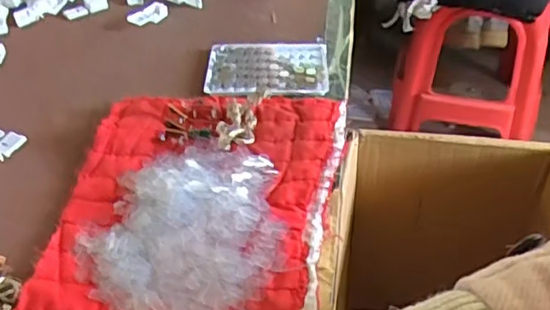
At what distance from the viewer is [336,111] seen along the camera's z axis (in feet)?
1.914

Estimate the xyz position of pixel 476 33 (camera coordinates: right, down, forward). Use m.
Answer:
(0.562, -0.339, 1.656)

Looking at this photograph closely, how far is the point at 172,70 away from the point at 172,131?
0.393 ft

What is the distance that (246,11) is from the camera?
75.9 cm

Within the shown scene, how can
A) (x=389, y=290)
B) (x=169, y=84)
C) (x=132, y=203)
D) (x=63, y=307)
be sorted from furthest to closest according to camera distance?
(x=389, y=290) > (x=169, y=84) > (x=132, y=203) > (x=63, y=307)

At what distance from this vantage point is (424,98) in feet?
5.137

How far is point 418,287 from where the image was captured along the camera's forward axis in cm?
107.5

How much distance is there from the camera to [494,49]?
1.803 meters

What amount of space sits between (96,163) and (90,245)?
0.095m

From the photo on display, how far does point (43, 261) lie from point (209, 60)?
0.996 feet

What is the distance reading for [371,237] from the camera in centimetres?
102.7

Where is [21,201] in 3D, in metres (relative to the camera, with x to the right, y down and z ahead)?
(-0.219, 0.040, 0.518)

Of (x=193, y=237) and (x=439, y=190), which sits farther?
(x=439, y=190)

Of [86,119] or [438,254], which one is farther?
[438,254]

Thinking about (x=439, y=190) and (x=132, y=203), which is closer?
(x=132, y=203)

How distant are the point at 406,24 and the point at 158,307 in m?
1.143

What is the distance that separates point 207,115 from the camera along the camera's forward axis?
578 mm

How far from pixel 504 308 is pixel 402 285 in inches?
30.14

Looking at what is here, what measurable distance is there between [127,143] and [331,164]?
189mm

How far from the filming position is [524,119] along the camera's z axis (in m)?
1.623

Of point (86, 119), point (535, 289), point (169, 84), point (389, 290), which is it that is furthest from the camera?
point (389, 290)

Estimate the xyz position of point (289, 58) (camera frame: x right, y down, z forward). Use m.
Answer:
(0.016, -0.108, 0.665)

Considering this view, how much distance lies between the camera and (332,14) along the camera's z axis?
740 mm
